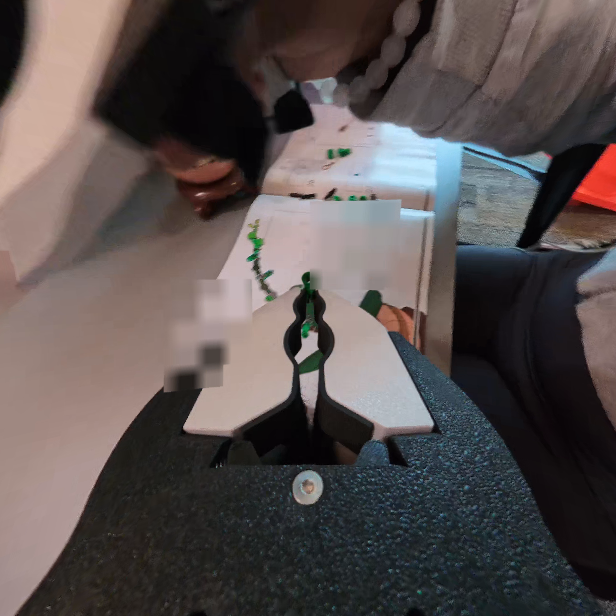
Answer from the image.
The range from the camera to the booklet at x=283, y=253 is 23.8cm.
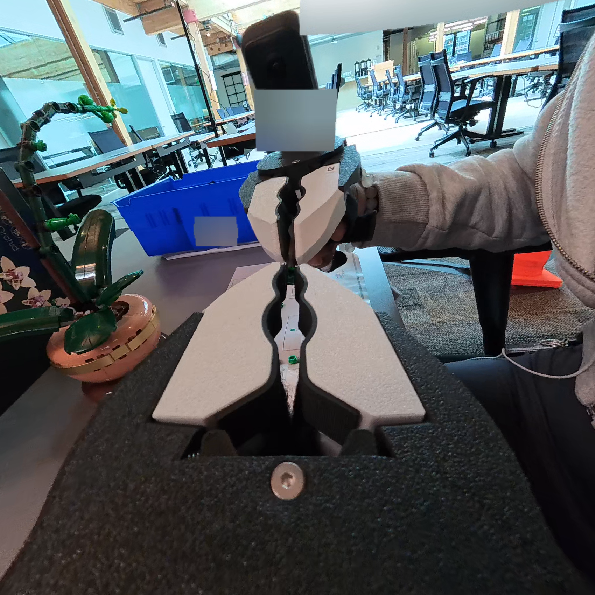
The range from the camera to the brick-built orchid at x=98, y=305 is 21.3cm.
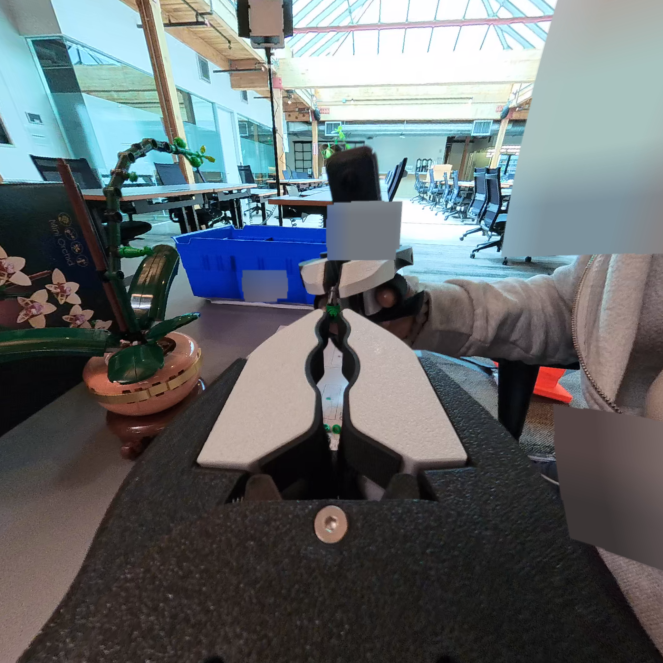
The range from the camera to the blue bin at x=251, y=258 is 43.9cm.
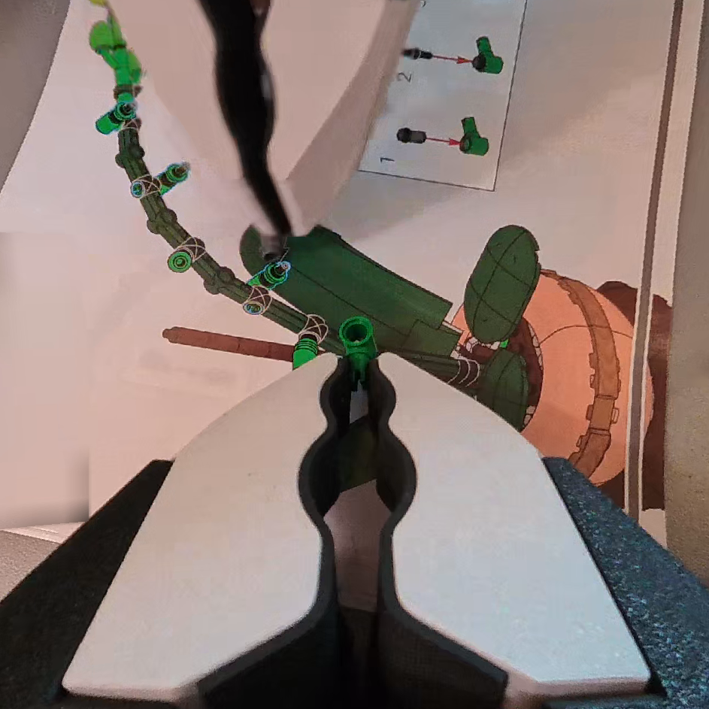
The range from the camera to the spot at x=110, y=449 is 14.3cm.
